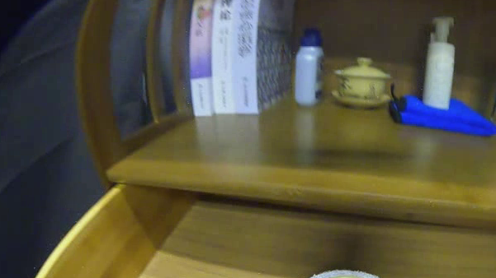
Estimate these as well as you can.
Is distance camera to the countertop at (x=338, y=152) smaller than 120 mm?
no
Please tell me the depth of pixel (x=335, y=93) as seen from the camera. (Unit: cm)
It's 38.4 cm away.
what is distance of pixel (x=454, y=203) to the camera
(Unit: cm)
About 13.2 cm from the camera.
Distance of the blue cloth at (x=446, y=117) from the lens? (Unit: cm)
About 27.6 cm from the camera.
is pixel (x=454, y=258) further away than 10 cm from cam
yes
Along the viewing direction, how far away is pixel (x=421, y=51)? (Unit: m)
The depth is 0.387 m.
